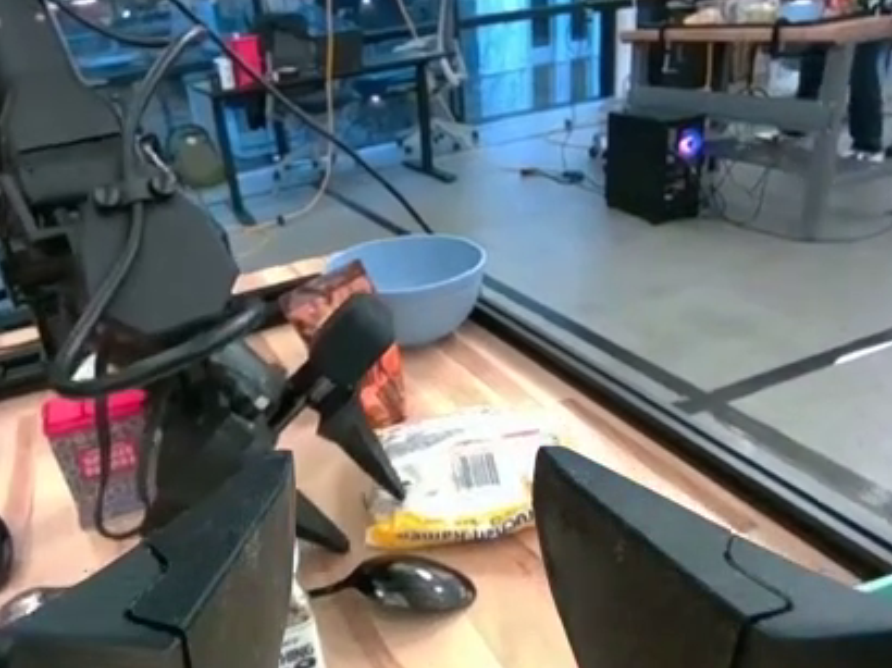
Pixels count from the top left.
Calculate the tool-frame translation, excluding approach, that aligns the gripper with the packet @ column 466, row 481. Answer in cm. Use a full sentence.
Aligning the claw with the packet @ column 466, row 481 in the tool frame takes 5.1 cm right and 15.8 cm down.
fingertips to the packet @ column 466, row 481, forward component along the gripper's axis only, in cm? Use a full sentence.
In the pointing direction, the distance still to close between the jaws and the packet @ column 466, row 481 is 27.6 cm.
